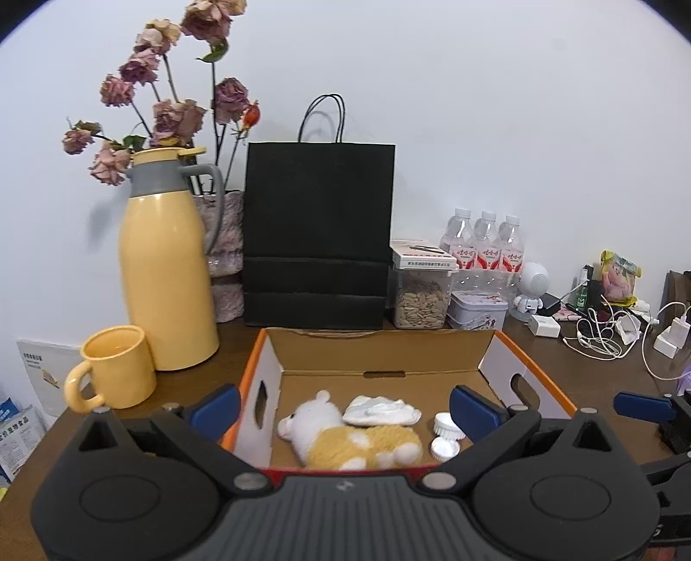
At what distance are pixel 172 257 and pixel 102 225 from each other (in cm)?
44.3

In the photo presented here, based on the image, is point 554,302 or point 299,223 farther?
point 554,302

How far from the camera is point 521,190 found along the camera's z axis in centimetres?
61.3

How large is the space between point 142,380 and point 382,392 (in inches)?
12.45

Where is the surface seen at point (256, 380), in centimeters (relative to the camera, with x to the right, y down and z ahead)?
(-9.5, 7.3, 32.3)

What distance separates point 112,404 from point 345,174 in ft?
1.60

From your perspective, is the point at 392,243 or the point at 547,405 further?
the point at 392,243

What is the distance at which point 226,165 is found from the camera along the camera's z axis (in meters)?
0.56

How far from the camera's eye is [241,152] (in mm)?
562

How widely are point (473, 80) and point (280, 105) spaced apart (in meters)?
0.41

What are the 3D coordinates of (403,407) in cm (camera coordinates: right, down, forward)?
(5.7, 9.6, 30.9)

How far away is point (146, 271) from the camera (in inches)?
14.25

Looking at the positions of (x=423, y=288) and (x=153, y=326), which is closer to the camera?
(x=153, y=326)

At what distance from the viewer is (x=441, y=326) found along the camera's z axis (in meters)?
0.59

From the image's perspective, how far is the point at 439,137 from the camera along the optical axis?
570 millimetres

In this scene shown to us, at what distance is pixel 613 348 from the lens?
1.709 ft

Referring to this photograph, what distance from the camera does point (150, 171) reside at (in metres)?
0.34
